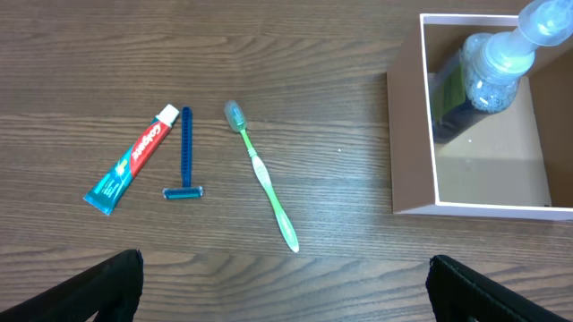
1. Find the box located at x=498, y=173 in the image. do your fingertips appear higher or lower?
Lower.
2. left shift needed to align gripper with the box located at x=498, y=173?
no
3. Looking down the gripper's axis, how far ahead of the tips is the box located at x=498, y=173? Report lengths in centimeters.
23.2 centimeters forward.
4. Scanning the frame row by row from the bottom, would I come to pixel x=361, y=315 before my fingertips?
Yes.
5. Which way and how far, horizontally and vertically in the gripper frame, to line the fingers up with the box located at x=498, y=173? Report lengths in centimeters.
25.1 centimeters right / 9.2 centimeters down.
